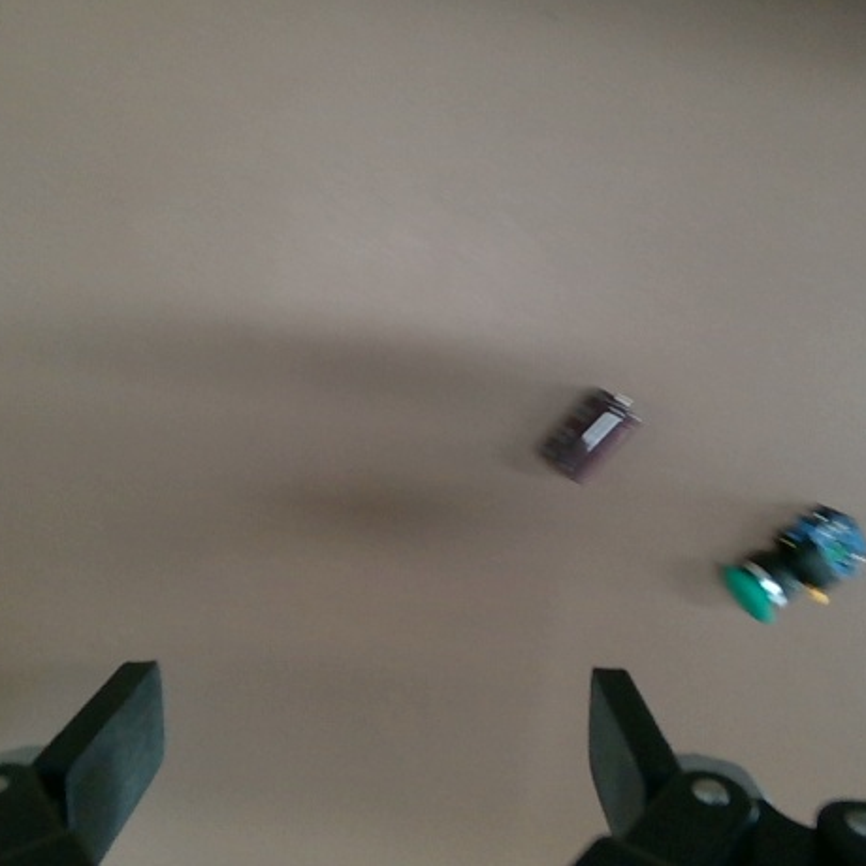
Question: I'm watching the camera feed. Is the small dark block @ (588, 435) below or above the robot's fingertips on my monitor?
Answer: The small dark block @ (588, 435) appears above the robot's fingertips in the shot.

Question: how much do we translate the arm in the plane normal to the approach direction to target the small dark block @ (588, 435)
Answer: The offset is 0.10 metres to the right and 0.02 metres up.

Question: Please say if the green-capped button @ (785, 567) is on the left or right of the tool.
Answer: I'm going with right.

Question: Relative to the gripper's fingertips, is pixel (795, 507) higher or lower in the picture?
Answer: In the picture, pixel (795, 507) appears higher than the gripper's fingertips.

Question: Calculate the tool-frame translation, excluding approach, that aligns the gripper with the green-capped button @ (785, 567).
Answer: In the tool frame, pointing the fingers straight at the green-capped button @ (785, 567) calls for a shift of 0.23 metres to the right and 0.06 metres down.

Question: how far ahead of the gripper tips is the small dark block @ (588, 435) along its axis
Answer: Around 0.26 metres forward.

